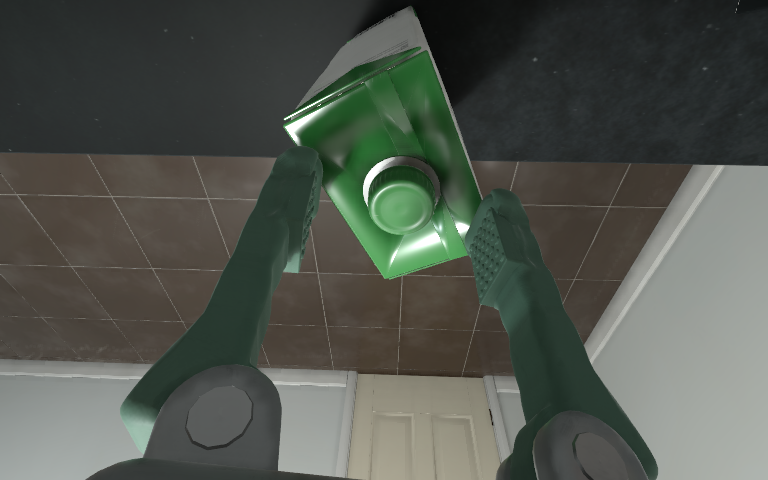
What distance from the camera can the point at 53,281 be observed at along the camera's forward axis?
68.63 inches

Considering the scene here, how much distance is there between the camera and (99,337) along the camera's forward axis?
203.1 cm

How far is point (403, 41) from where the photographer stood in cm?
14.0

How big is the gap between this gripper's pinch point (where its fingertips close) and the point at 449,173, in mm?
24

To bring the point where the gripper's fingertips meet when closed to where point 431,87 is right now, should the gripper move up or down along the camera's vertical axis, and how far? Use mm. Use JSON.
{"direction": "up", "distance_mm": 38}

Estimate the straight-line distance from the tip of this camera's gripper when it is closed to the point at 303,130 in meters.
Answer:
0.045

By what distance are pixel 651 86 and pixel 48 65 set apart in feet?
1.705

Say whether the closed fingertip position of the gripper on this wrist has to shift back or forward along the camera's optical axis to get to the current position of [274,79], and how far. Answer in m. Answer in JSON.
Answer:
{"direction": "forward", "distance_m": 0.164}

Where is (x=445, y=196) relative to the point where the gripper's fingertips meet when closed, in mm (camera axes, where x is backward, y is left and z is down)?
(-9, -20, -4)

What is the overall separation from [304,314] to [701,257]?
5.573ft

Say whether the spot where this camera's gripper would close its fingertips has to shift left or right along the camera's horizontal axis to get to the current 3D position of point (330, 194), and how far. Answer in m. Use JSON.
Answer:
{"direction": "left", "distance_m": 0.028}

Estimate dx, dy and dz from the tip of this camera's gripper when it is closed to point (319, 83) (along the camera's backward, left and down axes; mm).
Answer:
(-25, 36, -59)

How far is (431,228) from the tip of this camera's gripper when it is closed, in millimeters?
27

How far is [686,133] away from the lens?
31.5cm

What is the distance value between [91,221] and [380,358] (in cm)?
158.8

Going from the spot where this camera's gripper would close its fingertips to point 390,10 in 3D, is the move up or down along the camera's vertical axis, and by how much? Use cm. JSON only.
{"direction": "up", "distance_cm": 16.3}

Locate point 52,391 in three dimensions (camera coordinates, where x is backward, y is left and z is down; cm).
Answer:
(-206.2, 199.4, 91.1)

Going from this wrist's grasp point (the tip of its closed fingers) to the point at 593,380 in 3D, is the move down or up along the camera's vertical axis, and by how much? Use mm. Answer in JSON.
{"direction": "down", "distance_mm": 46}

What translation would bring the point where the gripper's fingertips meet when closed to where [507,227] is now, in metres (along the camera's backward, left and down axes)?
(0.018, -0.036, 0.010)

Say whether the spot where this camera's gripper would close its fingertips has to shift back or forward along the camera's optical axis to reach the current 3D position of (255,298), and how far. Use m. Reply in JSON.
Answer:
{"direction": "back", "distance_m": 0.061}
